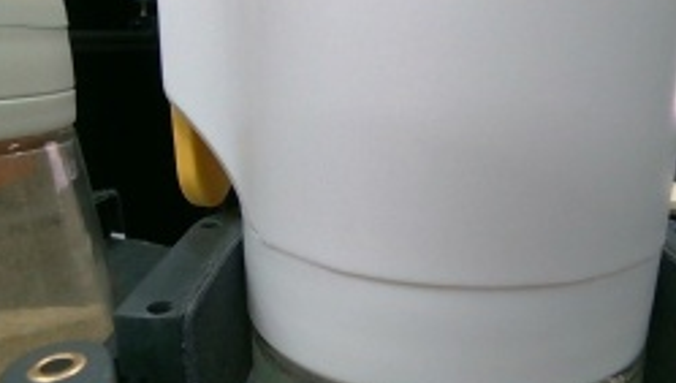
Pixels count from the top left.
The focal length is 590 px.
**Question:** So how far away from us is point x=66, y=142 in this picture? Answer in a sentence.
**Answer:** It's 5.7 inches away.

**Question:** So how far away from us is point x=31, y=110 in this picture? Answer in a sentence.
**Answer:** It's 5.2 inches away.

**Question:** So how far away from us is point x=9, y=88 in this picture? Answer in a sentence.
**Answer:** It's 5.0 inches away.

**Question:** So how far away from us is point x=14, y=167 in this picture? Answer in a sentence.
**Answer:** It's 5.2 inches away.

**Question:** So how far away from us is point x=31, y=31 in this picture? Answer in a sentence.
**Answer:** It's 5.1 inches away.

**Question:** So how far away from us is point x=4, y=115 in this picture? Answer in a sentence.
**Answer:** It's 5.0 inches away.

